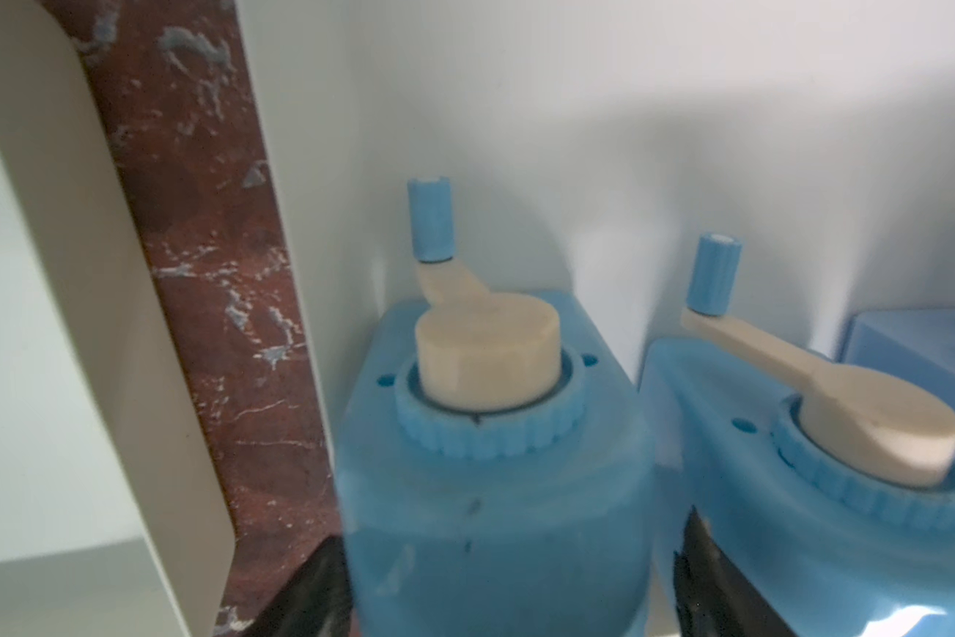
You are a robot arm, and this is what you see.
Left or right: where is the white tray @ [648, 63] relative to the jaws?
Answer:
Right.
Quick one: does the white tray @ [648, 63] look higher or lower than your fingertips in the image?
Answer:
Higher.
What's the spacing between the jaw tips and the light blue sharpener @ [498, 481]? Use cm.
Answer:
Roughly 3.1 cm.
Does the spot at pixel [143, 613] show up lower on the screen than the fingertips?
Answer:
Yes.
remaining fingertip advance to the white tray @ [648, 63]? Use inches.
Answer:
Roughly 3.1 in.
